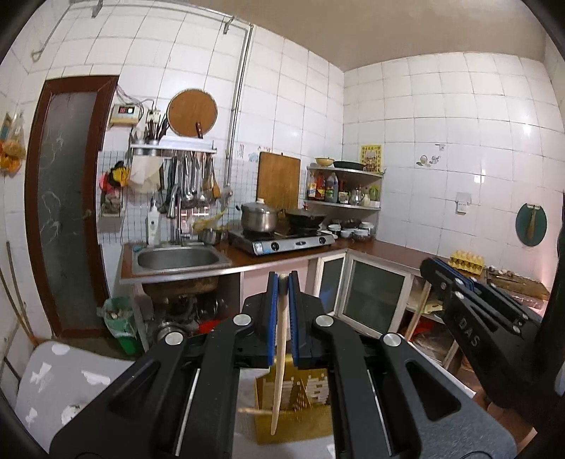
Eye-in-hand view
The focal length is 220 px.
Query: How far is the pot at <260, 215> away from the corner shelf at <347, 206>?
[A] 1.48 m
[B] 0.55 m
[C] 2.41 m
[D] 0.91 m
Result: [D]
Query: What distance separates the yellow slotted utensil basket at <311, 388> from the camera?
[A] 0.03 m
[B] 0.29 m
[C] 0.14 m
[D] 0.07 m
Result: [B]
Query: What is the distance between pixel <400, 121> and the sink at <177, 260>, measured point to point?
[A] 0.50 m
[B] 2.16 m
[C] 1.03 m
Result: [B]
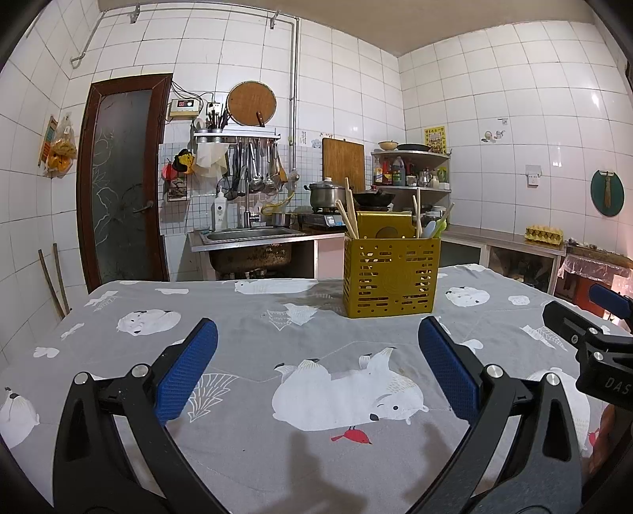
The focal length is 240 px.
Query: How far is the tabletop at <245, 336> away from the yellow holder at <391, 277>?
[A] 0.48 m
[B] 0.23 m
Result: [B]
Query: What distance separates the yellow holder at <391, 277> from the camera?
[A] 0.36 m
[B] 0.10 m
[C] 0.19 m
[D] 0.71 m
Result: [A]
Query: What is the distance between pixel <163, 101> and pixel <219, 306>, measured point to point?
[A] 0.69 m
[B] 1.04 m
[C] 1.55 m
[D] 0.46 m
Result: [C]
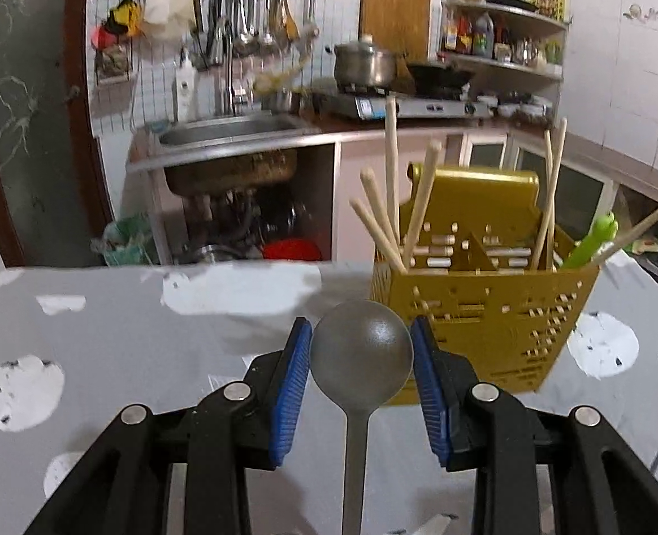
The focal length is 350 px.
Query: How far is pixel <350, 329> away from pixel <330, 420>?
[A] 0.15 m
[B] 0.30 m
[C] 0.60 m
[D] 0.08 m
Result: [A]
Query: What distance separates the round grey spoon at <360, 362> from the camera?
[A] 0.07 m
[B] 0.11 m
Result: [B]
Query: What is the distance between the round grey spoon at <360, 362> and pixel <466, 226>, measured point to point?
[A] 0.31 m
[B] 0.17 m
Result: [B]
